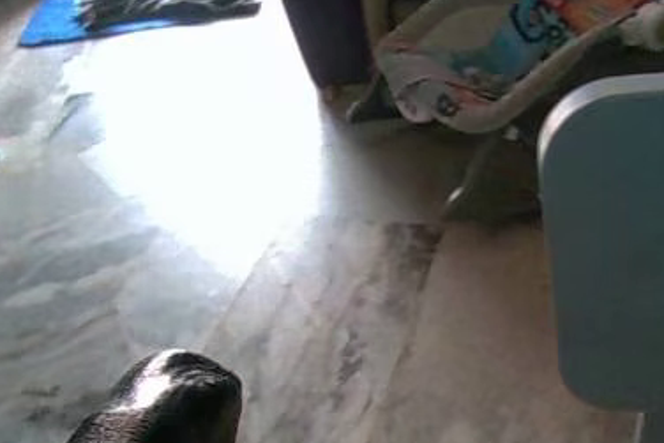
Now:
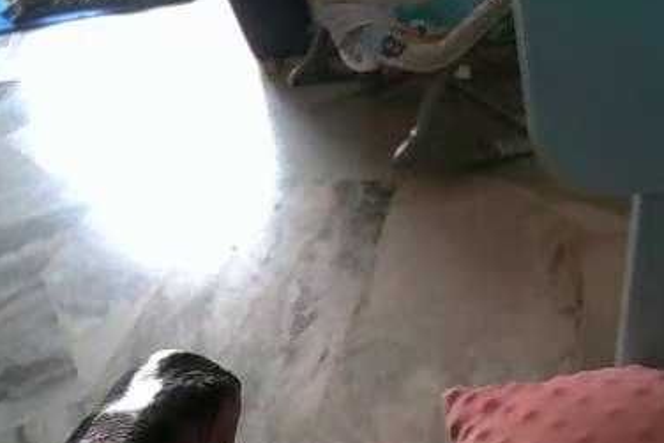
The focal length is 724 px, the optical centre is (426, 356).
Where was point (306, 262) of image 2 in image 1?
[355, 306]
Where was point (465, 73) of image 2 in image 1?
[513, 134]
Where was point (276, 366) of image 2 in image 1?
[325, 410]
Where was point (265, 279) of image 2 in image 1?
[317, 321]
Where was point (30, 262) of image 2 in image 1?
[104, 287]
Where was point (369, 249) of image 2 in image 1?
[414, 297]
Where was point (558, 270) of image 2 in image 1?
hidden
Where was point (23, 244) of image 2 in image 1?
[97, 269]
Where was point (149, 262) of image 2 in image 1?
[211, 296]
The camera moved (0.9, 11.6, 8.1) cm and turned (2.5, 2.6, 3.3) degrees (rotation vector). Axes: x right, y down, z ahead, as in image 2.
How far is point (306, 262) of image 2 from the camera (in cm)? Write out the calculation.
In image 1: (355, 306)
Lens distortion: small
Corrected for the turn = (355, 306) rotated by (-2.5, -2.6, -3.3) degrees = (320, 343)
Shift in y = 343 - 262 = 81 px
Pixels from centre = 343 - 356 = -13 px
Depth = (focal length * move down - pixels from centre * move ahead) / shift = (724 * 11.6 - (-13) * 8.1) / 81 = (8398.4 - (-105.3)) / 81 = 8503.7 / 81 = 105.0 cm
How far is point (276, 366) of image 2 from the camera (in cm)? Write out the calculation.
In image 1: (325, 410)
Lens distortion: small
Corrected for the turn = (325, 410) rotated by (-2.5, -2.6, -3.3) degrees = (295, 449)
Shift in y = 449 - 366 = 83 px
Pixels from centre = 449 - 356 = 93 px
Depth = (focal length * move down - pixels from centre * move ahead) / shift = (724 * 11.6 - 93 * 8.1) / 83 = (8398.4 - 753.3) / 83 = 7645.1 / 83 = 92.1 cm
